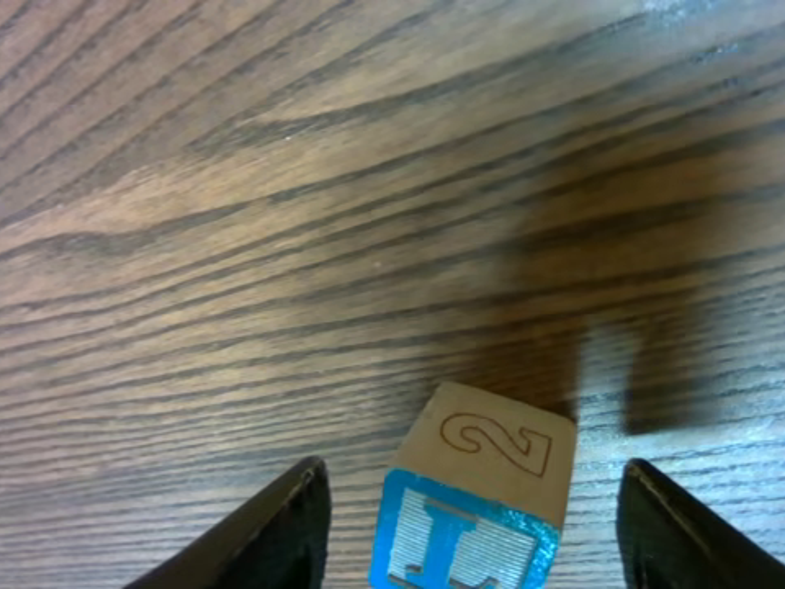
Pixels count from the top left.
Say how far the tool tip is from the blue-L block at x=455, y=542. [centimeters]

1.0 cm.

